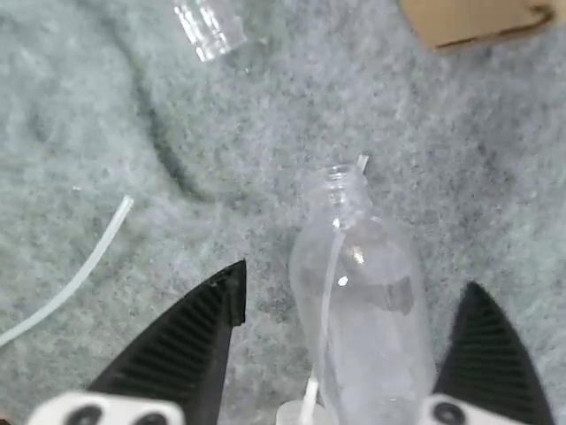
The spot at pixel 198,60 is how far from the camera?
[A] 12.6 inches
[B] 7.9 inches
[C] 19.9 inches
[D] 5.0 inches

D

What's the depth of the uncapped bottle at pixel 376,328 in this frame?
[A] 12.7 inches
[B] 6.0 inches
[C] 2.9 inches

B

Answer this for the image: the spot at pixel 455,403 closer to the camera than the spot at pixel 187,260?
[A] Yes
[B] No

A

